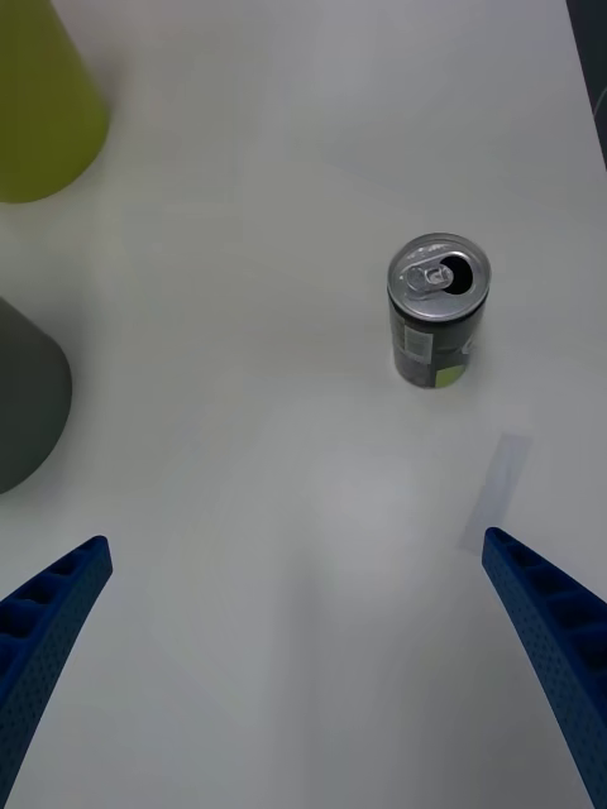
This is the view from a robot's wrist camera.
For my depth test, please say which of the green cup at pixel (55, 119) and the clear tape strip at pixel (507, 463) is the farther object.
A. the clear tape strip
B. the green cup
B
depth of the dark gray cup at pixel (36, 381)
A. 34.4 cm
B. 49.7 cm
A
